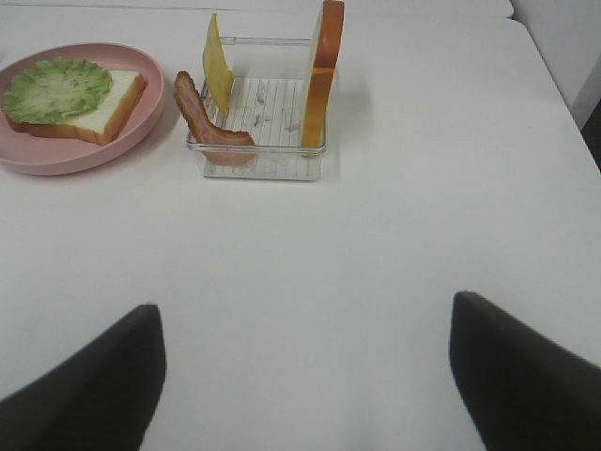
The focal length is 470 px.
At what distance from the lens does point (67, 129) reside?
0.497m

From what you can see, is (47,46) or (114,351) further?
(47,46)

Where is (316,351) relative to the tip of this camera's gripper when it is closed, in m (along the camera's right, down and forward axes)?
(0.012, 0.078, 0.240)

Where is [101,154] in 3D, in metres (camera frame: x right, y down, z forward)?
(-0.196, -0.054, 0.467)

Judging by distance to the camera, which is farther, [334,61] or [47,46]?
[47,46]

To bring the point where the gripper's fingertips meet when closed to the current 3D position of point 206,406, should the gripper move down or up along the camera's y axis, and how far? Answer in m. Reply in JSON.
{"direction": "down", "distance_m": 0.109}

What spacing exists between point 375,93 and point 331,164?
0.433 feet

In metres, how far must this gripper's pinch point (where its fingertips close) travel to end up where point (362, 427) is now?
0.242

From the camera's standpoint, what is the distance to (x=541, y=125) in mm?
527

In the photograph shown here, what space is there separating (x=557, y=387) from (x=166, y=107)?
53.3cm

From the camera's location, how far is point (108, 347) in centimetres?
9.2

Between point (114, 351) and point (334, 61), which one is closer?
point (114, 351)

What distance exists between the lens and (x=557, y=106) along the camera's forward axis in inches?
21.60

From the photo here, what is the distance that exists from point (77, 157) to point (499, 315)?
0.444 metres

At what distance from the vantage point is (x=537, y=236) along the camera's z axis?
431mm

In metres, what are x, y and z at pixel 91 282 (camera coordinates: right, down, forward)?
(-0.177, 0.062, 0.400)

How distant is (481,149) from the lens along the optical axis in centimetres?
50.3

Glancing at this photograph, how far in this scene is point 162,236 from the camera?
43.2cm

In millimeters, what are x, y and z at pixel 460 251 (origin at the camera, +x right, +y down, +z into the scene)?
(143, 38, 421)

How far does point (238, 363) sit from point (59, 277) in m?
0.175

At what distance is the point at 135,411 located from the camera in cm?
10.0

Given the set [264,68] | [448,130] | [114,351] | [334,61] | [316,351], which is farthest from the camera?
[264,68]

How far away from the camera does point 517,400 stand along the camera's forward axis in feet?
0.292

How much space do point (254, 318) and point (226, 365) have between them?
4.2cm

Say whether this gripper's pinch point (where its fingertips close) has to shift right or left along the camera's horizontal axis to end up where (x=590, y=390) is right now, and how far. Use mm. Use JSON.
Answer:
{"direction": "right", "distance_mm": 44}

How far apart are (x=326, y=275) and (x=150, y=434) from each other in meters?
0.177

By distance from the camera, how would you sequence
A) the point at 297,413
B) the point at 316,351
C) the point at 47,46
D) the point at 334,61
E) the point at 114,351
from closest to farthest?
the point at 114,351 → the point at 297,413 → the point at 316,351 → the point at 334,61 → the point at 47,46
